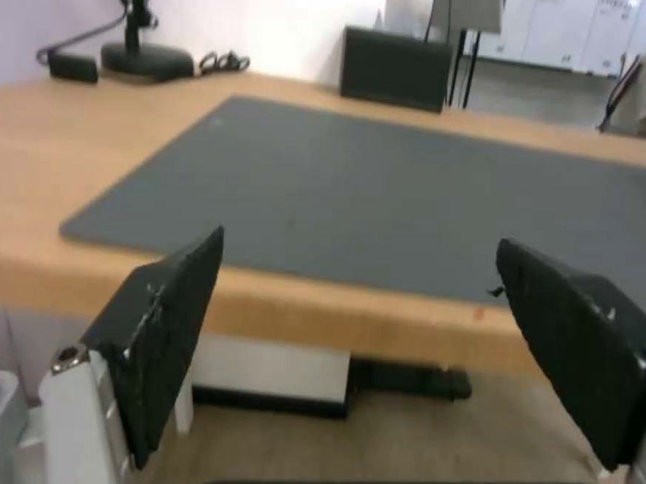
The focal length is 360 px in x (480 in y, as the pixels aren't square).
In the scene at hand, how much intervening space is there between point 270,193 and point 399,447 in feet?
3.198

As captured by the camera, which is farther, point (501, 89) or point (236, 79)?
point (501, 89)

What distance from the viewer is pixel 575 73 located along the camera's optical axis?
278.9cm

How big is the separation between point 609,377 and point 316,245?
0.199m

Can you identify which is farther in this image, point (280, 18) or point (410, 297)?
point (280, 18)

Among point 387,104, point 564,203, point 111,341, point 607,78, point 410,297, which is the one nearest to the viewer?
point 111,341

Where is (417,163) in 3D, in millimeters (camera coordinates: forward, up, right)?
(430, 71, 114)

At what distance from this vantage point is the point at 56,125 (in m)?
0.376

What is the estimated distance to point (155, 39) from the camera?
0.796 m

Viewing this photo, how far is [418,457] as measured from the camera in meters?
1.076

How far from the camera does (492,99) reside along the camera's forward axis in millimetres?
2964

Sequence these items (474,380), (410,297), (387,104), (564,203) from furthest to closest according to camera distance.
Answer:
(474,380)
(387,104)
(564,203)
(410,297)

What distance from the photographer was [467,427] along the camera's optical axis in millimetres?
1176

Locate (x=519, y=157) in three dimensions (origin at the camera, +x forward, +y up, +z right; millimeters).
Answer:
(515, 93, 287)

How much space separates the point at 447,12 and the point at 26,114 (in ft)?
6.395

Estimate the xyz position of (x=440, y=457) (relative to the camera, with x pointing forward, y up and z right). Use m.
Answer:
(1.083, -0.501, 0.363)

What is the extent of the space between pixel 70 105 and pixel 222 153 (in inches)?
8.48

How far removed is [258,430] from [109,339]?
1111 millimetres

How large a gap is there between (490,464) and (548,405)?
390 mm

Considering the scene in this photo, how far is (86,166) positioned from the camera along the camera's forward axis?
0.312 metres

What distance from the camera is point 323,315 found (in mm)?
229

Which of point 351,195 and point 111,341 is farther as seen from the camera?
point 351,195

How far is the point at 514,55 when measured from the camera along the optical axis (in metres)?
2.678
